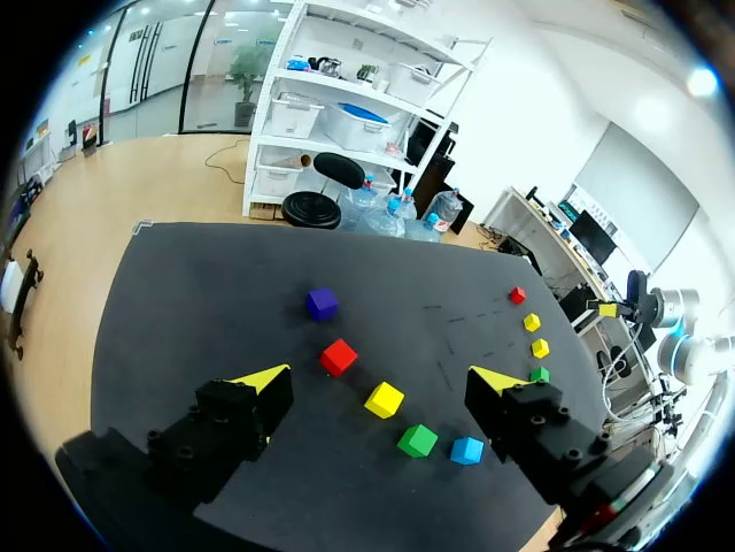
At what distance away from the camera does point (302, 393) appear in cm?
24.2

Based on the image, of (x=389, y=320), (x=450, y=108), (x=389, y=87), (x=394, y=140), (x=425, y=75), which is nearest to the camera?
(x=389, y=320)

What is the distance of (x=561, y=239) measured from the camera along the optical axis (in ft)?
6.28

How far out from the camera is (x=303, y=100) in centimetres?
100.4

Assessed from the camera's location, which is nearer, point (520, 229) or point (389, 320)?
point (389, 320)

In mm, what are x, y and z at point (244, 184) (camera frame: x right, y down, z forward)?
(-1093, -782, 1633)

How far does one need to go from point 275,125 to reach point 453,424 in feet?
4.79

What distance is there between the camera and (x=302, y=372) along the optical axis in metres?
0.26

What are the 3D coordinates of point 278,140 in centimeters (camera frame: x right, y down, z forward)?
(-55.9, -78.1, 110.3)

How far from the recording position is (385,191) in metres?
1.60

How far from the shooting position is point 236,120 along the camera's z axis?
218.2cm

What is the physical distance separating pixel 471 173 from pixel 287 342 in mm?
2634

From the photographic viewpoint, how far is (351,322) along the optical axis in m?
0.34

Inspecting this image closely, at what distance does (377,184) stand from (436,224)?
814 mm

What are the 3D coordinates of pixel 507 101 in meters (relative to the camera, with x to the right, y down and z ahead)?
(1.295, -1.807, 1.679)

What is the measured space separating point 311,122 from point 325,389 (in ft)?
4.46

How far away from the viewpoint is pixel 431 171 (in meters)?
1.76

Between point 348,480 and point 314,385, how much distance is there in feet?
0.39

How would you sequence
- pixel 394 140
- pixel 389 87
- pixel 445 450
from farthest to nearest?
pixel 394 140 > pixel 389 87 > pixel 445 450

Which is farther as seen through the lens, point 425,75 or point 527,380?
point 425,75

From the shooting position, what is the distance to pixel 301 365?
0.27 meters

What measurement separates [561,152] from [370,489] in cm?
354.9

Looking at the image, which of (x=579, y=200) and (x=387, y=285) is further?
(x=579, y=200)
